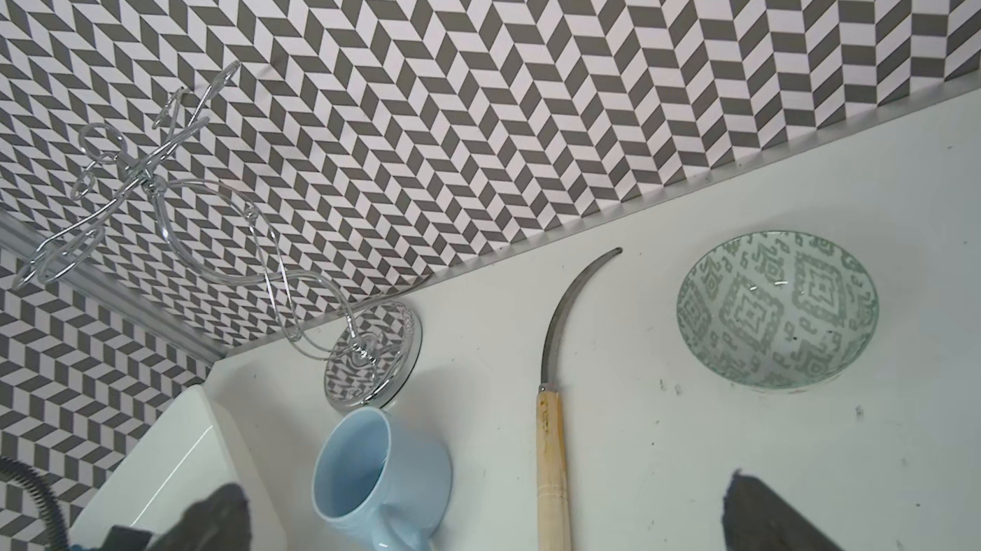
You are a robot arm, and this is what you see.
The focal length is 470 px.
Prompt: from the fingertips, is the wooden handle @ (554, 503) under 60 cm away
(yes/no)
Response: Yes.

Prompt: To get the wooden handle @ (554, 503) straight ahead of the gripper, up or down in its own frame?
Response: Down.

